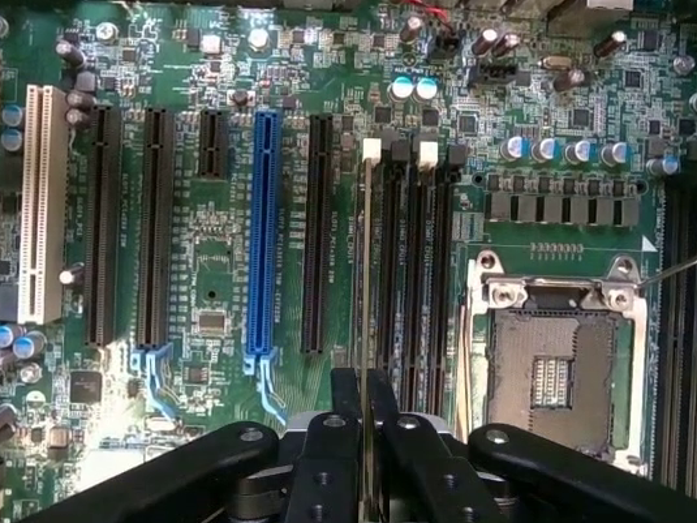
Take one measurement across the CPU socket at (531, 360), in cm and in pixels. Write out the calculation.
True span ≈ 7.5 cm
Edges: (460, 358), (645, 364)
Span in pixels = √((645 − 460)² + (364 − 358)²) = 185 px
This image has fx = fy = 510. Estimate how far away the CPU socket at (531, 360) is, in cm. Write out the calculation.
Distance from the camera = focal length × true span ÷ span in pixels = 510 × 7.5 ÷ 185 = 20.7 cm
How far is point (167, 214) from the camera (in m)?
0.196
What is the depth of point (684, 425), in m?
0.204
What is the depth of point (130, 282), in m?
0.197
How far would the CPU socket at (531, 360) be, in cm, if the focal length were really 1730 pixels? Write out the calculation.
Distance from the camera = focal length × true span ÷ span in pixels = 1730 × 7.5 ÷ 185 = 70.1 cm
